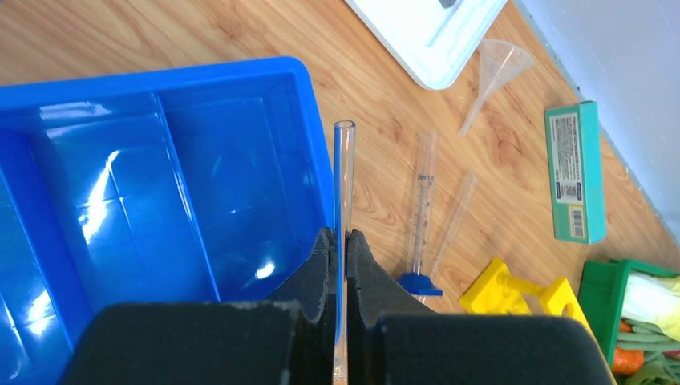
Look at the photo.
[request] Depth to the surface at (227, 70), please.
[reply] About 8.1 in.
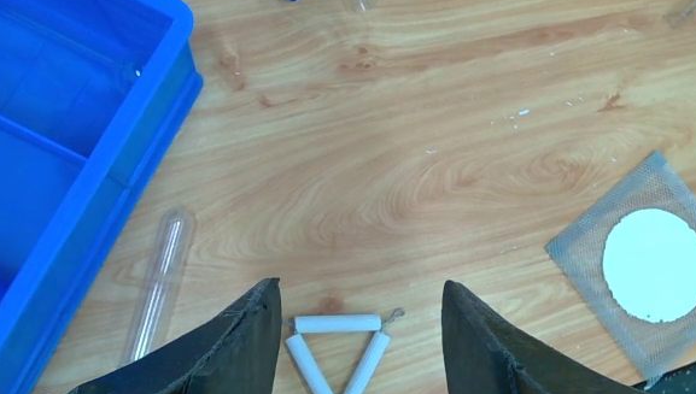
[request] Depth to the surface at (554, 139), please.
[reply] About 15.0 in.
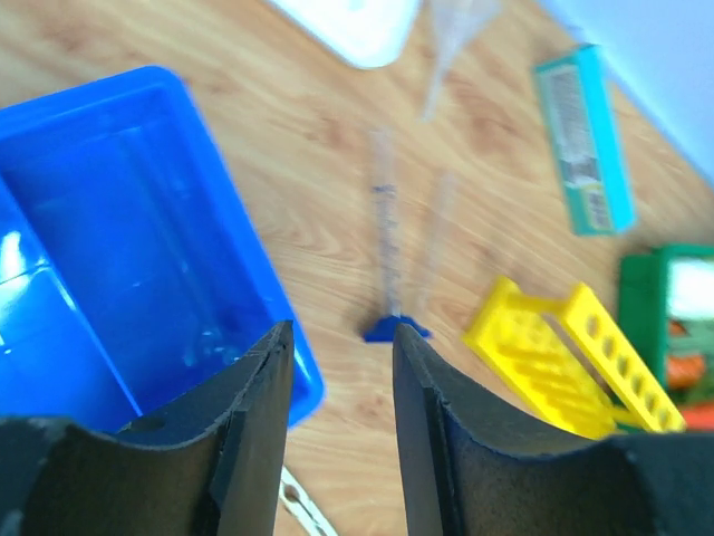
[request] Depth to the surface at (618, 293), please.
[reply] About 22.9 in.
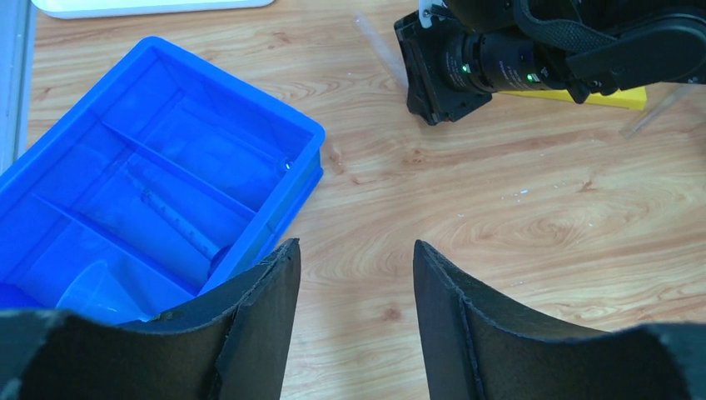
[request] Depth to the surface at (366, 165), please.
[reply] About 15.6 in.
